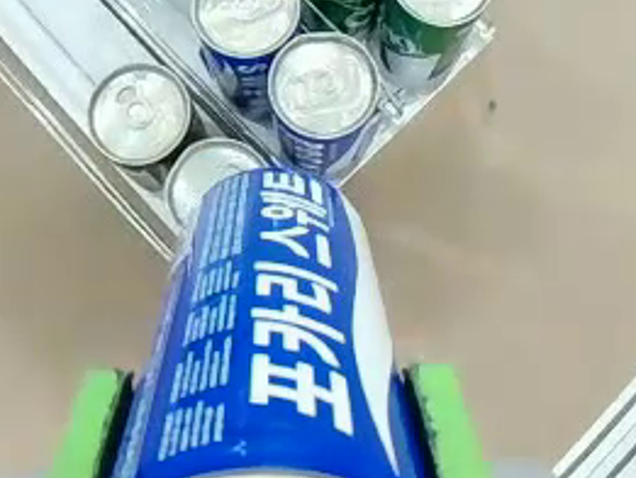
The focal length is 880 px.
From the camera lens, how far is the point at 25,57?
0.536 metres

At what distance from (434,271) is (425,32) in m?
0.168

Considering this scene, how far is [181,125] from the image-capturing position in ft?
1.356

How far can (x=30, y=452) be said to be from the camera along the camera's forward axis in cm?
52.2

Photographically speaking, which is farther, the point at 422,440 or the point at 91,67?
the point at 91,67

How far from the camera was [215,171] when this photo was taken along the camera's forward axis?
41.0 centimetres

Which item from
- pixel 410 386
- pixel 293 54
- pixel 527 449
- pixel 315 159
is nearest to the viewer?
pixel 410 386

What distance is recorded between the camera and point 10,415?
524 millimetres

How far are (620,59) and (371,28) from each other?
175mm

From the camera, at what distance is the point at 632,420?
658 mm

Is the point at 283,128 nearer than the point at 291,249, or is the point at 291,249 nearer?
the point at 291,249

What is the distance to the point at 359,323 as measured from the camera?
0.147 meters

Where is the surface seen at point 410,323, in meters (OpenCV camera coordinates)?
(0.057, 0.052, 0.533)

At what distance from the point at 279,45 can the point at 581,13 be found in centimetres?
25.2

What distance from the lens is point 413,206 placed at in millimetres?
539

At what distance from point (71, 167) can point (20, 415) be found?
16.1cm

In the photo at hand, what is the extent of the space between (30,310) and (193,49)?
194mm

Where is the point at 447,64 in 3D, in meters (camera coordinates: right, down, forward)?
(0.074, -0.098, 0.490)

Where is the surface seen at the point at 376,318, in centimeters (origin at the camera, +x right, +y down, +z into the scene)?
(1.1, 1.4, 15.8)

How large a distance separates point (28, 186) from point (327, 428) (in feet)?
1.517

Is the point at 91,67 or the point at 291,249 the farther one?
the point at 91,67

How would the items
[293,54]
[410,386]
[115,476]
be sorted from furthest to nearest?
[293,54]
[410,386]
[115,476]

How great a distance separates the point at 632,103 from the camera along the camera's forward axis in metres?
0.547
